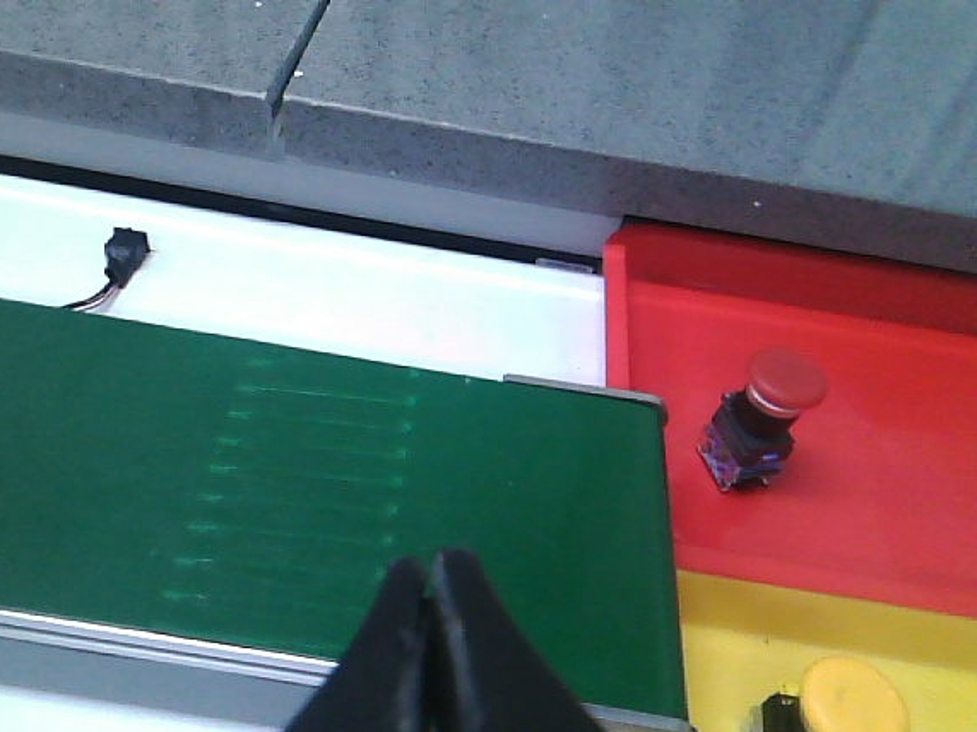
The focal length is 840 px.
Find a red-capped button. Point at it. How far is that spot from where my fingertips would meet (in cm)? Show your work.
Where the fingertips would meet: at (439, 620), depth: about 11.7 cm
Red-capped button: at (789, 383), depth: about 39.1 cm
Forward = object depth - fingertip depth = 39.1 - 11.7 = 27.4 cm
Right of the fingertips: about 16.4 cm
Down from the fingertips: about -3.6 cm
Straight-line distance = sqrt(forward^2 + right^2 + down^2) = sqrt(27.4^2 + 16.4^2 + (-3.6)^2) = 32.1 cm
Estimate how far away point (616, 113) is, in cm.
50.6
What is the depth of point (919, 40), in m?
0.617
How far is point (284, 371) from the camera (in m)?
0.376
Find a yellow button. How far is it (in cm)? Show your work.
Location: (852, 710)
Edges: (801, 708), (905, 708)
Apparent size = 905 - 801 = 104 px
Actual size: about 3.6 cm
Depth = focal length * actual size / apparent size = 840 * 3.6 / 104 = 29.1 cm
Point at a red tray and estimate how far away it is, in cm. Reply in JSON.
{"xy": [868, 517], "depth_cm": 43.5}
